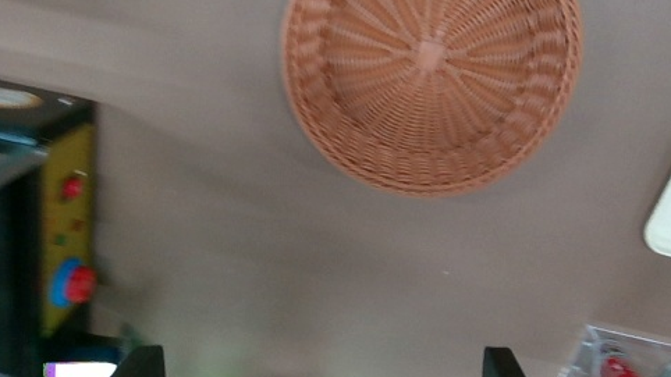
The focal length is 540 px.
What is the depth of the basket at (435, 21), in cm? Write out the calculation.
Actual size ≈ 28.9 cm
Edges: (283, 44), (581, 44)
Size in pixels = 581 - 283 = 298 px
Depth = focal length × actual size / size in pixels = 540 × 28.9 / 298 = 52.4 cm
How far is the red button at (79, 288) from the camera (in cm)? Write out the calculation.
Actual size ≈ 4.1 cm
Edges: (76, 302), (86, 267)
Size in pixels = √((86 - 76)² + (302 - 267)²) = 36 px
Depth = focal length × actual size / size in pixels = 540 × 4.1 / 36 = 61.5 cm
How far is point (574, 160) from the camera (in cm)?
62.2
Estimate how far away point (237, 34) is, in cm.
58.1
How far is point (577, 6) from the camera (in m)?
0.508
